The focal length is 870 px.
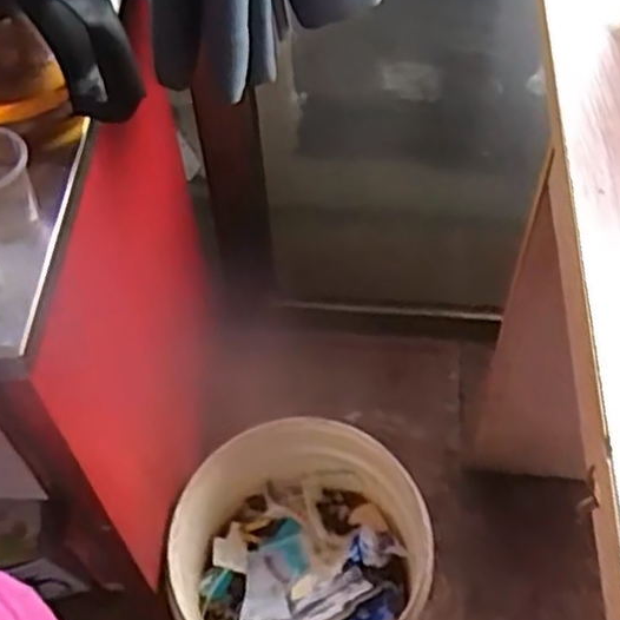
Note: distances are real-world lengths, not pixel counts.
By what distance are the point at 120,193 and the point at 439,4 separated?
655mm

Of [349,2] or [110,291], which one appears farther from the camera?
[110,291]

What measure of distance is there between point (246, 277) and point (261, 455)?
33.2 cm

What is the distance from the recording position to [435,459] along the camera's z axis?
1.22 meters

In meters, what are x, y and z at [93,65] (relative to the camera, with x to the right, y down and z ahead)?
(-0.142, -0.160, 0.569)

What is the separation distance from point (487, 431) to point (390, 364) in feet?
0.83

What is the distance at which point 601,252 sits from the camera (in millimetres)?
443

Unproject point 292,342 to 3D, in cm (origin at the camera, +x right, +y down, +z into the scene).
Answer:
(-2.4, 4.6, 129.9)

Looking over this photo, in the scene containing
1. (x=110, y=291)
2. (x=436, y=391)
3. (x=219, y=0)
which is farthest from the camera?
(x=436, y=391)

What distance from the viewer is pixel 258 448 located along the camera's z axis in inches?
39.41

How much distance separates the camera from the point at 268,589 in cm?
105.4

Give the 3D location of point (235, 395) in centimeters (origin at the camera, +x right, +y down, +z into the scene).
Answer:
(-10.5, 11.9, 126.7)

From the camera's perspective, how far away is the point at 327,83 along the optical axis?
1314 mm

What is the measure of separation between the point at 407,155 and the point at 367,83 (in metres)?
0.16

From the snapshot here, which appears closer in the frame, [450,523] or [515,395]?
[515,395]

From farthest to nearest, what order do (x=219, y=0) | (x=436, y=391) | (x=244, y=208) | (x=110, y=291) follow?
(x=436, y=391) > (x=244, y=208) > (x=110, y=291) > (x=219, y=0)

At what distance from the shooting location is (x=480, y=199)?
1.44 m

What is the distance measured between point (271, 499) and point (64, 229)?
59.4 cm

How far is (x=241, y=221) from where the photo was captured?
3.770ft

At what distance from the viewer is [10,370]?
1.684ft

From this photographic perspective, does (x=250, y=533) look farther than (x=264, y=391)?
No

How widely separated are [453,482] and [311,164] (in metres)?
0.56

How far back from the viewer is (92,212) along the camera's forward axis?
67.1 centimetres
